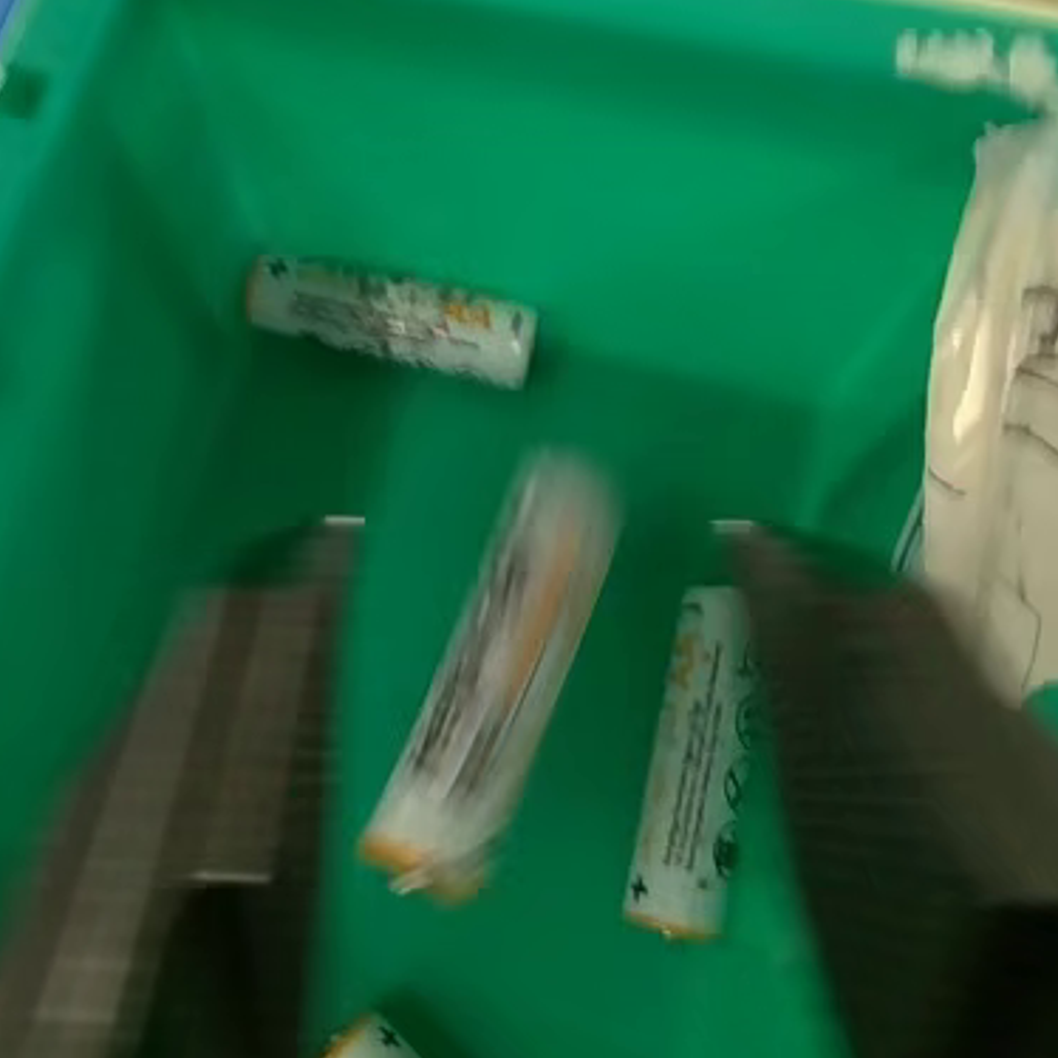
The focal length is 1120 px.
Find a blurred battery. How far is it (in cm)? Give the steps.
Pixel: (487, 663)
Opposite edges: (445, 654), (554, 700)
Size in the image = √((554 − 445)² + (700 − 654)²) = 118 px
Actual size ≈ 1.8 cm
Depth = focal length × actual size ÷ size in the image = 1120 × 1.8 ÷ 118 = 17.1 cm
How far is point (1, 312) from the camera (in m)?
0.137
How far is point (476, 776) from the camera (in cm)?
15.4
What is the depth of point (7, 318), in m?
0.138
